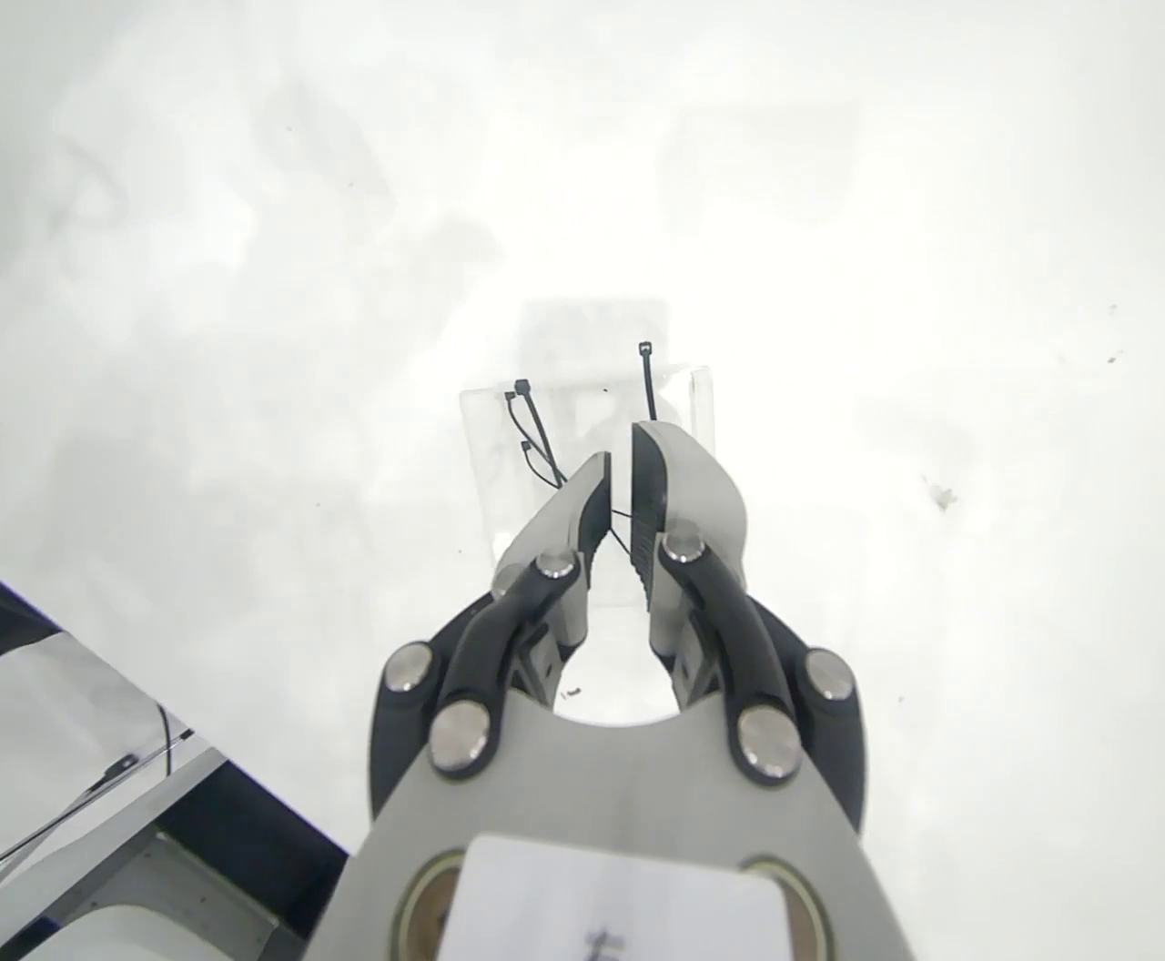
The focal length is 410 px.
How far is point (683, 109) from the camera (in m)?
0.157
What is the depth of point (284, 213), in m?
0.180
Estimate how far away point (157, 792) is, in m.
0.373
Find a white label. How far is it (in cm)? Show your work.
Pixel: (528, 899)
Opposite edges: (454, 897), (783, 897)
Span in the image = 783 - 454 = 329 px
Actual span ≈ 3.6 cm
Distance = focal length * actual span / span in the image = 410 * 3.6 / 329 = 4.5 cm
